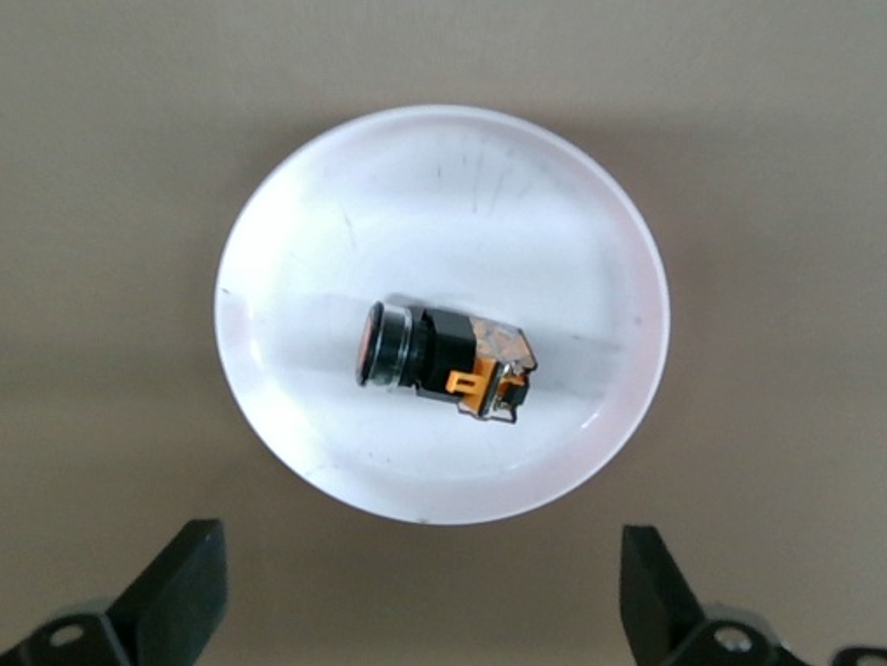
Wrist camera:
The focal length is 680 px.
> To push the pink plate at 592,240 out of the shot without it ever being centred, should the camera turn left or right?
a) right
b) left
b
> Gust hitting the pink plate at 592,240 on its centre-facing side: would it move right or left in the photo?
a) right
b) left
a
